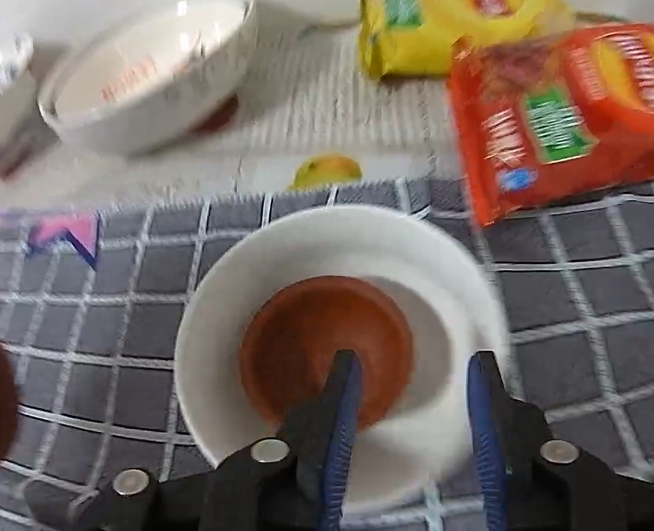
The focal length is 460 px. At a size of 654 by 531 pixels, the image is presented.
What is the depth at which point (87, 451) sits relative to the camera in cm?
21.4

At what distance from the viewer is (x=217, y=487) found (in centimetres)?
7.2

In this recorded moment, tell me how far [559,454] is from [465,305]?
9.8 centimetres

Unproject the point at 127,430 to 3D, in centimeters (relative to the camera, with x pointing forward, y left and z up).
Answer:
(21.8, 10.8, -8.6)

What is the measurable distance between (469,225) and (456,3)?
183 mm

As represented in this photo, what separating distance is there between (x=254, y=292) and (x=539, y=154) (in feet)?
0.497

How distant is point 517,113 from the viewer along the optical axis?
0.703 ft

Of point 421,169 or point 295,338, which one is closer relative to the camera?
point 295,338

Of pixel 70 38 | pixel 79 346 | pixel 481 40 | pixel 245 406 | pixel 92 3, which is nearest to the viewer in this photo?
pixel 245 406

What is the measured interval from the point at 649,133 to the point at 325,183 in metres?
0.189

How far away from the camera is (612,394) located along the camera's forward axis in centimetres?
17.1

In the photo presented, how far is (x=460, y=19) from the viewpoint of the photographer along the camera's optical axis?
11.40 inches

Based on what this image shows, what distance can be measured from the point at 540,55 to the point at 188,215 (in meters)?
0.229

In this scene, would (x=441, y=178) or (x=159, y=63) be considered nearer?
(x=441, y=178)

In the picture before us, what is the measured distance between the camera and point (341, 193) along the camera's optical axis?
0.264m

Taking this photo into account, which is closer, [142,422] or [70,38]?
[142,422]

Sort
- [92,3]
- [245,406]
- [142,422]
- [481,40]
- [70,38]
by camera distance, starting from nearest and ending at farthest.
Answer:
1. [245,406]
2. [142,422]
3. [481,40]
4. [92,3]
5. [70,38]

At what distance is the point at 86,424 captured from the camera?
0.223 m

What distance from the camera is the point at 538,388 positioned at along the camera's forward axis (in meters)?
0.184

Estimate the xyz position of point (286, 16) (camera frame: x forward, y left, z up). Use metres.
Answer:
(0.403, 0.048, 0.239)

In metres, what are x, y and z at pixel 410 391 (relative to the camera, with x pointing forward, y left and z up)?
(0.176, -0.032, -0.050)

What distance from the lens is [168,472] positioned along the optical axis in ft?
0.658

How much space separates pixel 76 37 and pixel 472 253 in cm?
47.0
